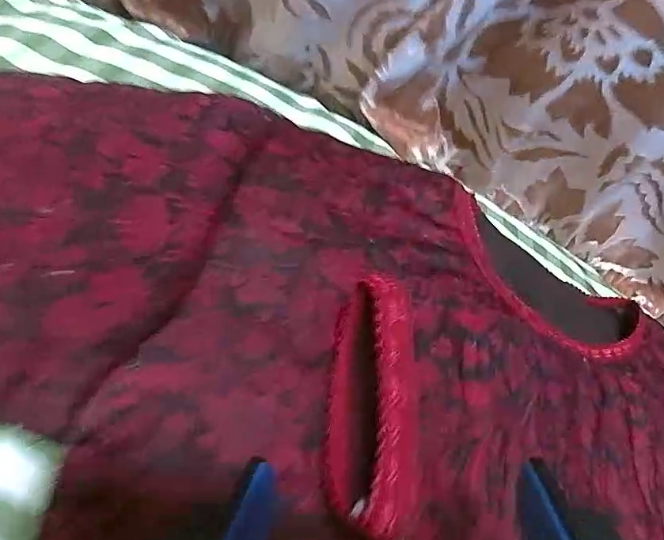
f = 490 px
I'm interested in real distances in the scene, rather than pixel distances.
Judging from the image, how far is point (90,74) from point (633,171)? Approximately 31.6 cm
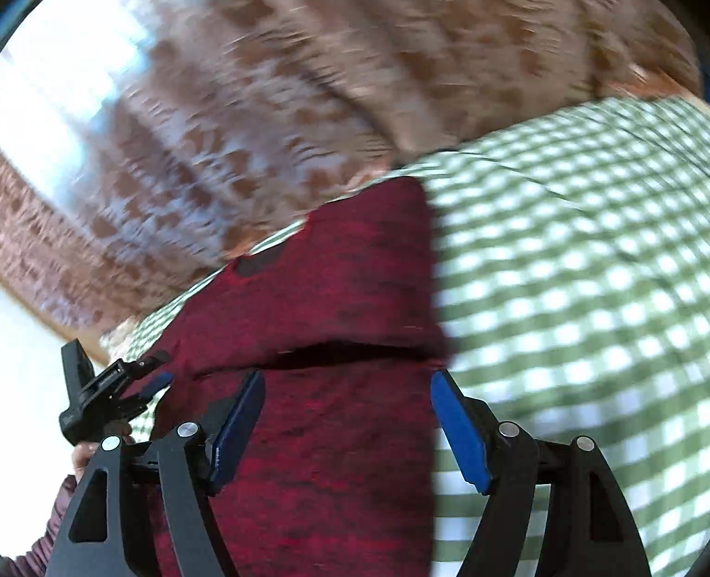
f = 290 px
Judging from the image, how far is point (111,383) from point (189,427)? Approximately 27.4 cm
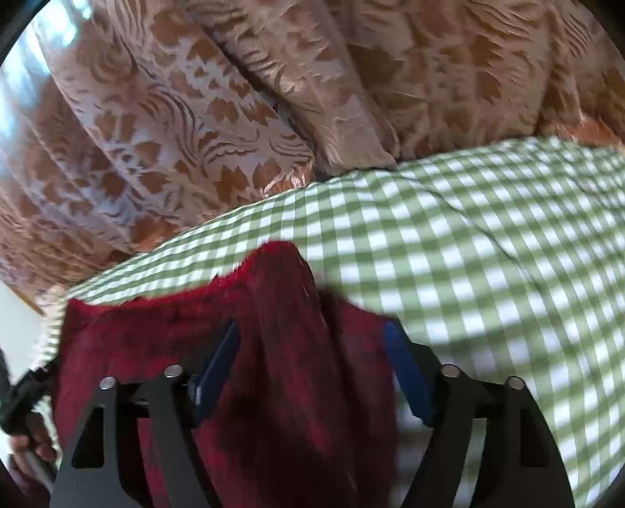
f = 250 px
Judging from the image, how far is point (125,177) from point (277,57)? Approximately 26.6 cm
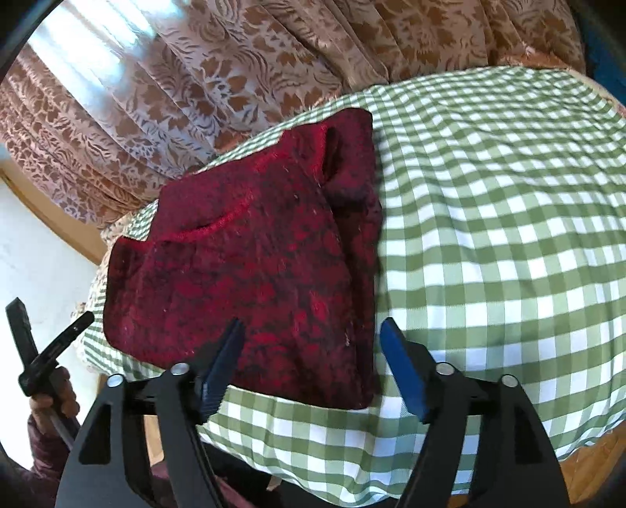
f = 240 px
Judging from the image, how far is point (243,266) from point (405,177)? Approximately 17.0 cm
